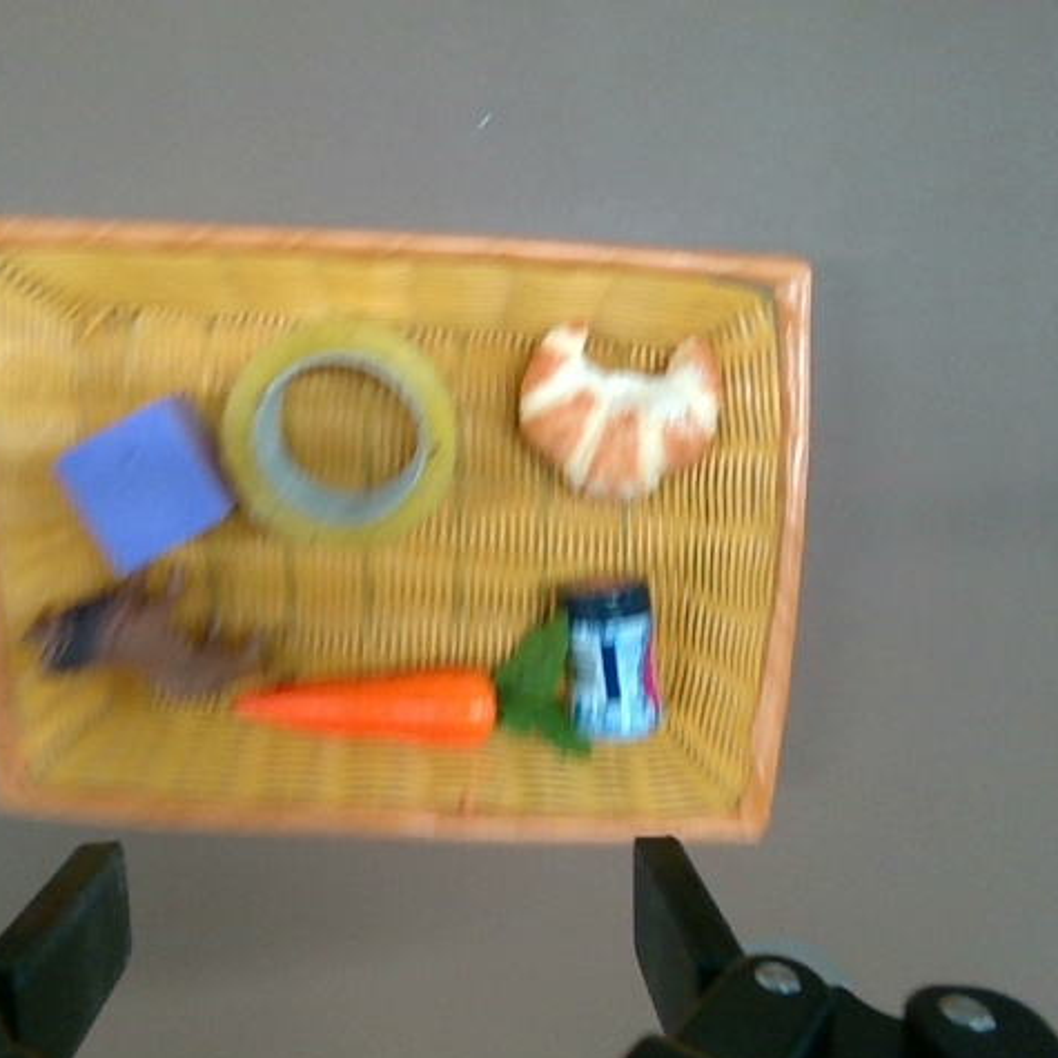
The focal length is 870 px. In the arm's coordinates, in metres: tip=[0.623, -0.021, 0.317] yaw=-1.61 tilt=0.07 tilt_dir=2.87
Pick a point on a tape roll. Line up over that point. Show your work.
Tape roll: pixel (279, 491)
Spot straight below the gripper: (422, 542)
Error right in the picture ≈ -0.069 m
Error up in the picture ≈ 0.035 m
Picture right, in the arm's axes = (cos(yaw), sin(yaw)) = (cos(-1.61), sin(-1.61)) = (-0.039, -0.999)
Picture up, in the arm's axes = (-sin(yaw), cos(yaw)) = (0.999, -0.039)
Move = error right * picture right + error up * picture up = -0.069 * (-0.039, -0.999) + 0.035 * (0.999, -0.039) = (0.038, 0.068) m
Target = tip + move = (0.623, -0.021) + (0.038, 0.068) = (0.661, 0.047) m
Distance to move = sqrt(0.038^2 + 0.068^2) = 0.078 m
Lined up before moving (within 0.02 m)? 0.078 >= 0.02, so no
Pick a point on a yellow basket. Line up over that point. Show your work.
Yellow basket: pixel (74, 321)
Spot straight below the gripper: (422, 542)
Error right in the picture ≈ -0.171 m
Error up in the picture ≈ 0.119 m
Picture right, in the arm's axes = (cos(yaw), sin(yaw)) = (cos(-1.61), sin(-1.61)) = (-0.039, -0.999)
Picture up, in the arm's axes = (-sin(yaw), cos(yaw)) = (0.999, -0.039)
Move = error right * picture right + error up * picture up = -0.171 * (-0.039, -0.999) + 0.119 * (0.999, -0.039) = (0.126, 0.166) m
Target = tip + move = (0.623, -0.021) + (0.126, 0.166) = (0.749, 0.145) m
Distance to move = sqrt(0.126^2 + 0.166^2) = 0.208 m
Lined up before moving (within 0.02 m)? 0.208 >= 0.02, so no
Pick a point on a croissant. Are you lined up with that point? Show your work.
Croissant: pixel (620, 428)
Spot straight below the gripper: (422, 542)
Error right in the picture ≈ 0.099 m
Error up in the picture ≈ 0.064 m
Picture right, in the arm's axes = (cos(yaw), sin(yaw)) = (cos(-1.61), sin(-1.61)) = (-0.039, -0.999)
Picture up, in the arm's axes = (-sin(yaw), cos(yaw)) = (0.999, -0.039)
Move = error right * picture right + error up * picture up = 0.099 * (-0.039, -0.999) + 0.064 * (0.999, -0.039) = (0.060, -0.101) m
Target = tip + move = (0.623, -0.021) + (0.060, -0.101) = (0.683, -0.122) m
Distance to move = sqrt(0.060^2 + (-0.101)^2) = 0.117 m
Lined up (within 0.02 m)? 0.117 >= 0.02, so no
